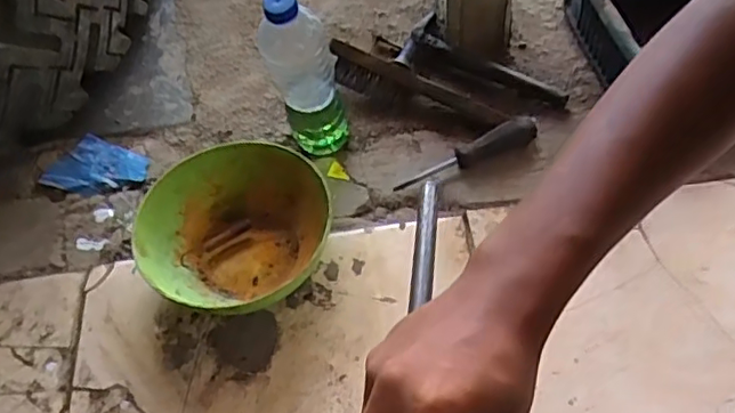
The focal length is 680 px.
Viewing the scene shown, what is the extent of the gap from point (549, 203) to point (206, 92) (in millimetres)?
596

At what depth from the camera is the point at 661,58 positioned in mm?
366

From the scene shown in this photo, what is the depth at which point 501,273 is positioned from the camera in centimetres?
34.8

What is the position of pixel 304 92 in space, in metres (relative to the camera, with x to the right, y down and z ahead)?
(-0.064, -0.114, 0.686)

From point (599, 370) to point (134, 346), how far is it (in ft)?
1.444

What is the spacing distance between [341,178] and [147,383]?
0.967 feet

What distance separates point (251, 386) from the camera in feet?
2.082

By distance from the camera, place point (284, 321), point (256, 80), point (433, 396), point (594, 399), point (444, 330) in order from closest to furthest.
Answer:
point (433, 396), point (444, 330), point (594, 399), point (284, 321), point (256, 80)

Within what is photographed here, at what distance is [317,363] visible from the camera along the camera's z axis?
644mm

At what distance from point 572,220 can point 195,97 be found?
24.11 inches

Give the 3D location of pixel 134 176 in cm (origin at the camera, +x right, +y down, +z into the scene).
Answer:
(-26.8, -3.5, 78.1)

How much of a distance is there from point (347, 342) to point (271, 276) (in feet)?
0.351

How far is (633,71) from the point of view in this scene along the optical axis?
376 mm

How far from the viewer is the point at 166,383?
64.1 centimetres

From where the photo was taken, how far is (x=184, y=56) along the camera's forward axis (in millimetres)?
883

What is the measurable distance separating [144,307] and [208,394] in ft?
0.387

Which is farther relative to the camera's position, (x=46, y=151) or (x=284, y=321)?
(x=46, y=151)

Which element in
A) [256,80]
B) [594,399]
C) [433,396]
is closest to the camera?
[433,396]

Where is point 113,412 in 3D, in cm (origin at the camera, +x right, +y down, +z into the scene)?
(-23.5, 19.1, 63.1)

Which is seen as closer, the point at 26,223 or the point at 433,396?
the point at 433,396

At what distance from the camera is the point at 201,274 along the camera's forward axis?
0.702 metres

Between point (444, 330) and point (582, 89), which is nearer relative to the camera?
point (444, 330)

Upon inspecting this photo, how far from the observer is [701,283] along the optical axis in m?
0.643
